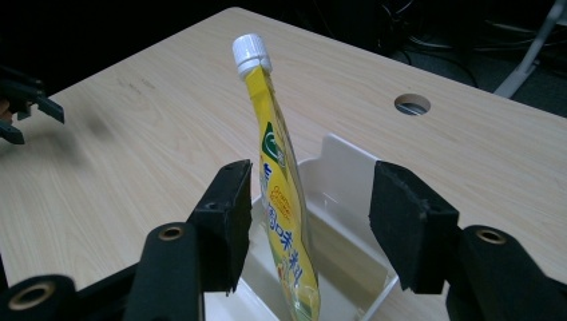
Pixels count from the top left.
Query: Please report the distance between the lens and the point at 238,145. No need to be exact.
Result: Approx. 412 mm.
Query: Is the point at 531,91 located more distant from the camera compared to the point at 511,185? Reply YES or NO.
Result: YES.
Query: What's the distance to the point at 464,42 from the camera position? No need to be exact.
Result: Approx. 1560 mm.
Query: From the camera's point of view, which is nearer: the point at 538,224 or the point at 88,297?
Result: The point at 88,297.
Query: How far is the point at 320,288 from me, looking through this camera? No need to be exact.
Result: Approx. 274 mm.
